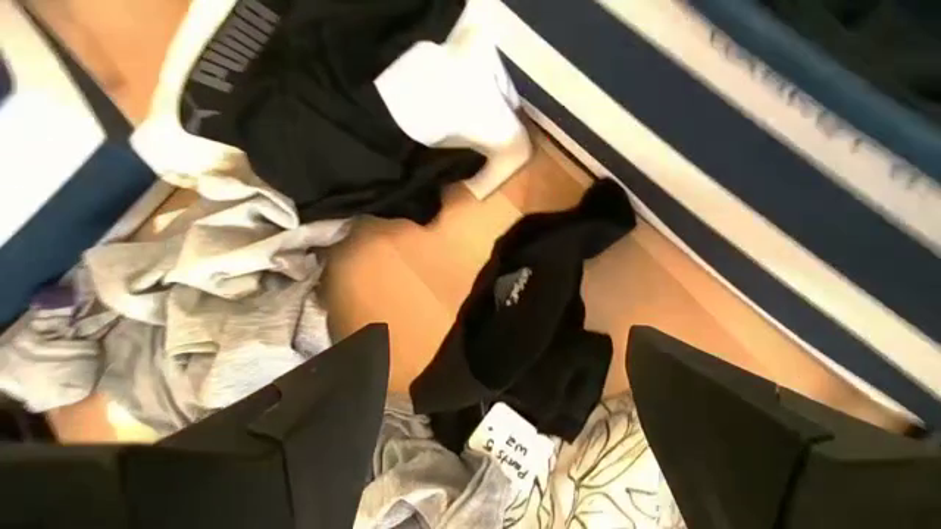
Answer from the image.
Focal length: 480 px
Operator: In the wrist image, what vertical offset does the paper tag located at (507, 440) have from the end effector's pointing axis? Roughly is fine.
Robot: 0.16 meters down.
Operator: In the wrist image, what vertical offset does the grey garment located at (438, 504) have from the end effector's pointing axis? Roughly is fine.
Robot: 0.19 meters down.
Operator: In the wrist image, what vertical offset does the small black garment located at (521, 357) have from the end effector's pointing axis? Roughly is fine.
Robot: 0.09 meters down.
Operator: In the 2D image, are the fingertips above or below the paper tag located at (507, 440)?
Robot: In the 2D image, the fingertips are above the paper tag located at (507, 440).
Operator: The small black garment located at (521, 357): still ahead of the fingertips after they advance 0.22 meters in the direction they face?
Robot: No
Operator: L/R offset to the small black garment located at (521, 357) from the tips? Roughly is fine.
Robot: Roughly 0.02 meters right for the small black garment located at (521, 357).
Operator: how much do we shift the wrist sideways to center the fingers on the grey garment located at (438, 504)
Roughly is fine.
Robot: I'd say 0.03 meters left.
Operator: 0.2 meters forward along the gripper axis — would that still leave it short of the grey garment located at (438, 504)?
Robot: No
